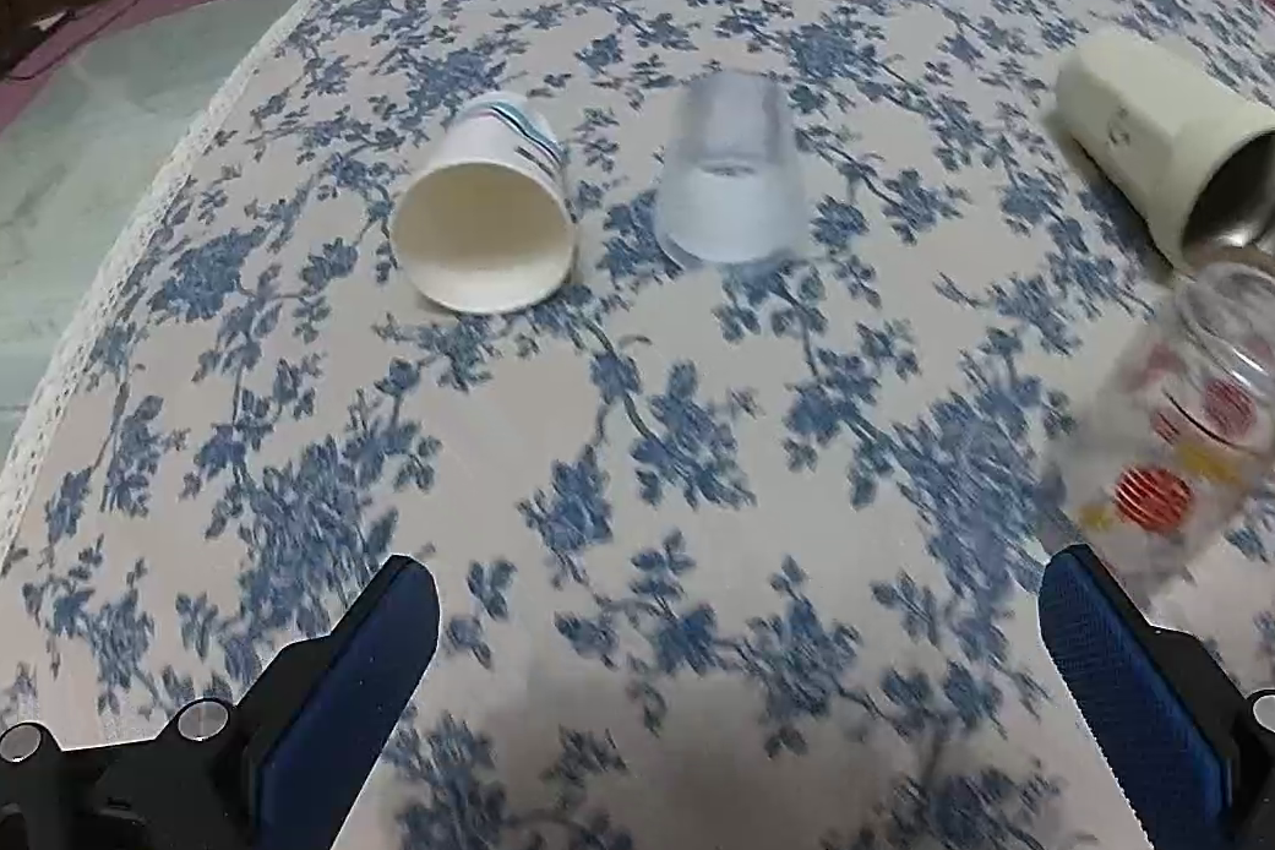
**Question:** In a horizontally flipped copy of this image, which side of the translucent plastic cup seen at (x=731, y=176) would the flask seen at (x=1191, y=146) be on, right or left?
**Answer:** left

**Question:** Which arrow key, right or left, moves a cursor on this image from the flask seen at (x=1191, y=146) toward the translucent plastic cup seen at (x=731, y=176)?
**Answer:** left

